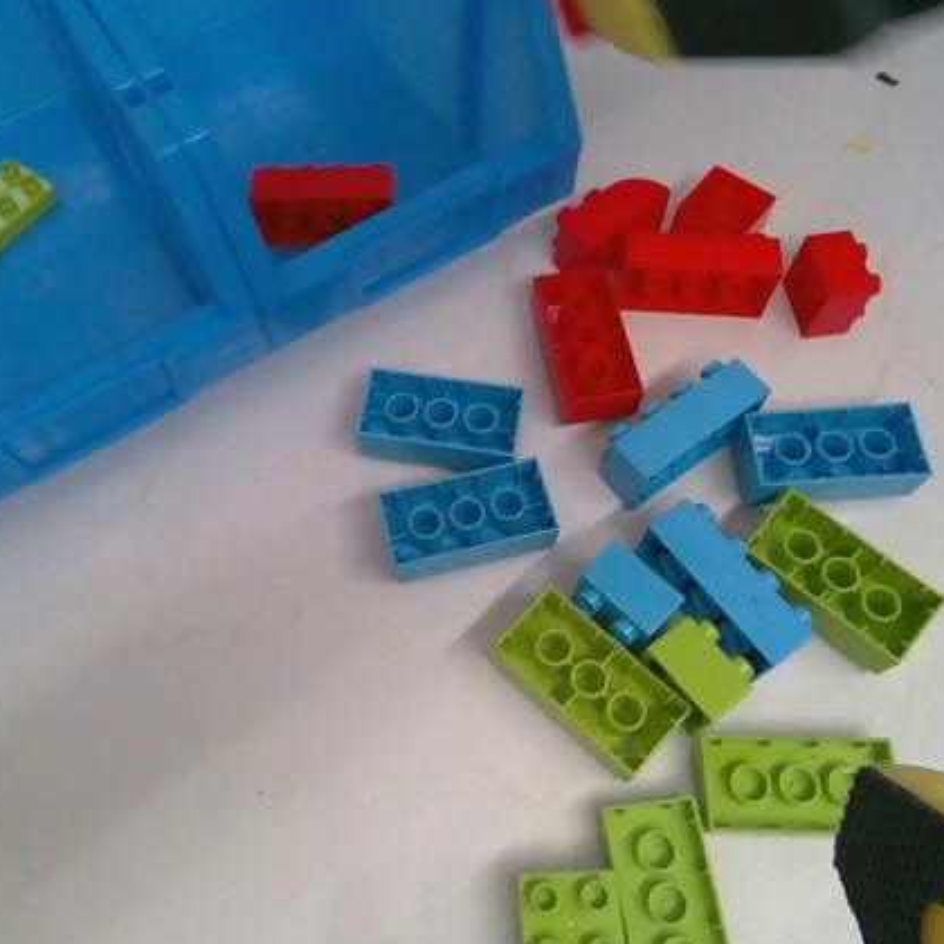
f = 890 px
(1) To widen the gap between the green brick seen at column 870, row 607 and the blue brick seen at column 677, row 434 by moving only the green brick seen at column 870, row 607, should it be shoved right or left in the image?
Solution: right
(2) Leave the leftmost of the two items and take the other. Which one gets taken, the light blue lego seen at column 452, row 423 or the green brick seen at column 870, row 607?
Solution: the green brick
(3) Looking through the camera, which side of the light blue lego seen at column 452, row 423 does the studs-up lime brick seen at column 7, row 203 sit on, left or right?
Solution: left
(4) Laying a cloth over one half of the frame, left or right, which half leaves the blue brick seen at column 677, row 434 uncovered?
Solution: left
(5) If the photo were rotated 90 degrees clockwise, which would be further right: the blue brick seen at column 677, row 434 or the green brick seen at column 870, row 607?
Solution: the blue brick
